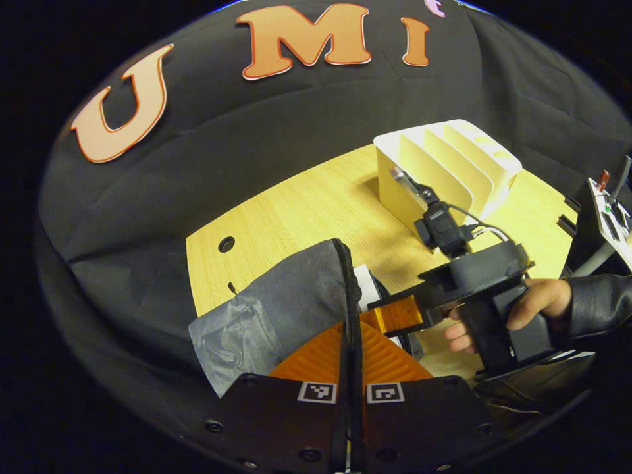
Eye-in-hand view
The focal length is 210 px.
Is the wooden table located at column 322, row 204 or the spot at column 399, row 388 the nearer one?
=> The spot at column 399, row 388, it seems.
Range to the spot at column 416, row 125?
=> Looks like 71.3 centimeters.
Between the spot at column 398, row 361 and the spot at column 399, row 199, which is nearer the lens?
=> Pretty sure it's the spot at column 398, row 361.
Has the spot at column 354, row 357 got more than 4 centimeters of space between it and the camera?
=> yes
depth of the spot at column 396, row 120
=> 68.3 centimeters or so.
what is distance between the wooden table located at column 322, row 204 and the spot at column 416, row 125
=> Just about 61.4 centimeters.
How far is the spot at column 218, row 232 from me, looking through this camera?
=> It's about 60.4 centimeters away.
